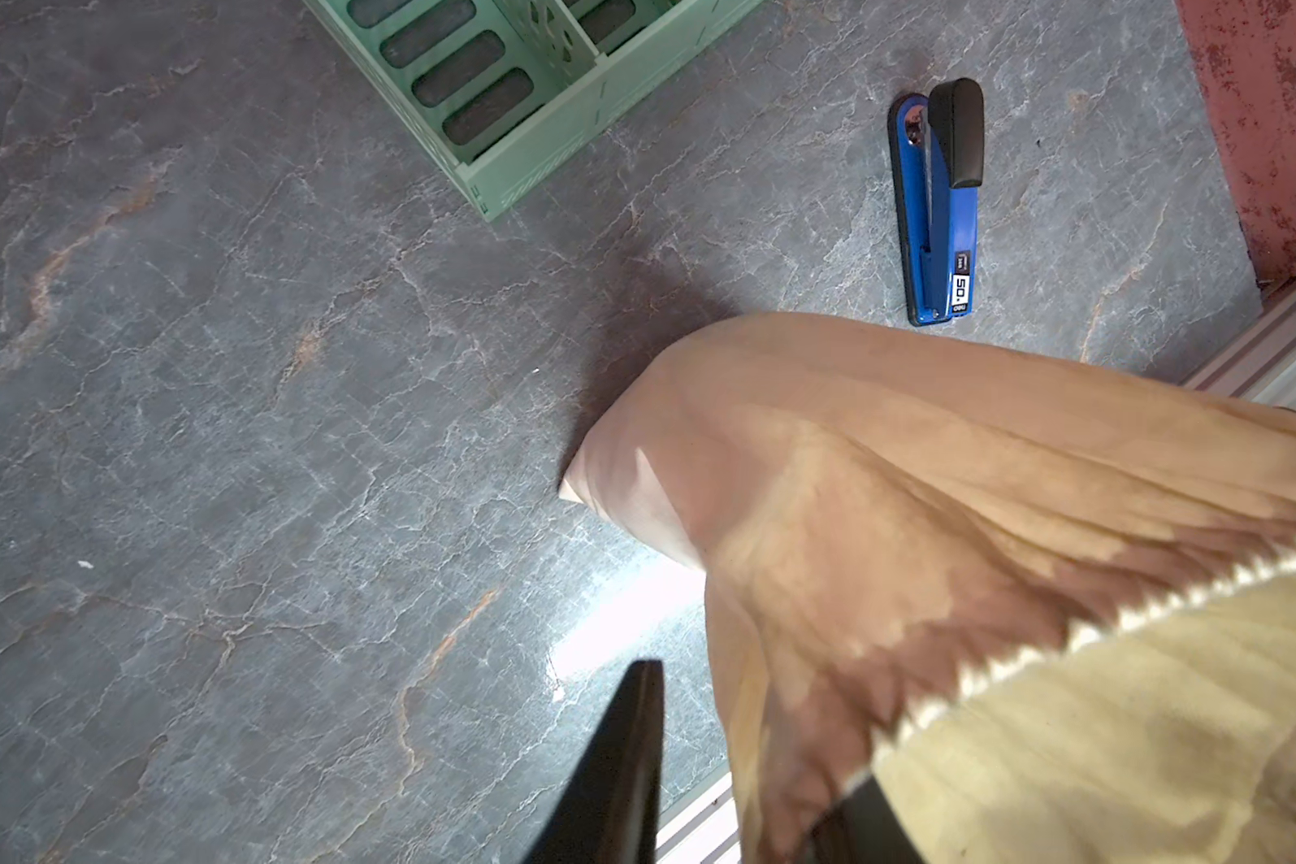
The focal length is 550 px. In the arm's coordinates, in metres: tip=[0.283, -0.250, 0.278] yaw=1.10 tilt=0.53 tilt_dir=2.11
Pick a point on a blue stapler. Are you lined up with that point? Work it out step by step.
Blue stapler: at (934, 123)
Spot straight below the gripper: (721, 683)
Offset right in the image ≈ 0.220 m
Offset up in the image ≈ 0.199 m
Image right, in the arm's axes = (cos(yaw), sin(yaw)) = (cos(1.10), sin(1.10)) = (0.454, 0.891)
Image up, in the arm's axes = (-sin(yaw), cos(yaw)) = (-0.891, 0.454)
Move = offset right · image right + offset up · image up = 0.220 · (0.454, 0.891) + 0.199 · (-0.891, 0.454) = (-0.077, 0.286) m
New position = tip + move = (0.283, -0.250) + (-0.077, 0.286) = (0.206, 0.036) m
Length of the move = √((-0.077)² + 0.286²) = 0.296 m
Lined up (within 0.02 m)? 0.296 ≥ 0.02, so no
